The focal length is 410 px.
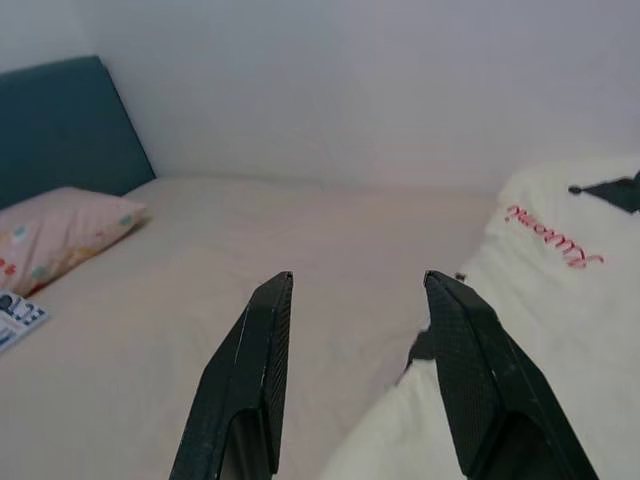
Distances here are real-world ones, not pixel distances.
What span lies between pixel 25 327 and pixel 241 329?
3.079 ft

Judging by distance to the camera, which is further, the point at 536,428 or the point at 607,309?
the point at 607,309

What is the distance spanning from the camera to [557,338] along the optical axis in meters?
0.437

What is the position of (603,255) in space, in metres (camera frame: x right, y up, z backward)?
(0.366, -0.027, -0.523)

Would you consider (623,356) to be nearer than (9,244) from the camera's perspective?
Yes

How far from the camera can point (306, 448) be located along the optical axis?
45.1cm

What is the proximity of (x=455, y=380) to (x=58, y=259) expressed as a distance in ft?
3.585

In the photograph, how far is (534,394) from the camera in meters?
0.069

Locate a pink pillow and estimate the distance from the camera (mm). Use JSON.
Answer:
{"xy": [59, 224], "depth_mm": 983}

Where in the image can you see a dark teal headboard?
(59,120)

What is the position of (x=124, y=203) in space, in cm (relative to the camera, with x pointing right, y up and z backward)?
(-51.7, 8.3, -107.0)

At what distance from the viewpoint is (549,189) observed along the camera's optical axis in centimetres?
62.5

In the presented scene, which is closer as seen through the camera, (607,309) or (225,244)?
(607,309)

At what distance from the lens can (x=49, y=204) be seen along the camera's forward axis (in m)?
1.029

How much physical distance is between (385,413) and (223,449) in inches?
14.42

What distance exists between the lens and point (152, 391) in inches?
22.97

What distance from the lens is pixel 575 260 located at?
529 mm

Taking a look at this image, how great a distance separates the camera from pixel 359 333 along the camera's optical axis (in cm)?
58.5

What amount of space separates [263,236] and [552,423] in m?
0.840
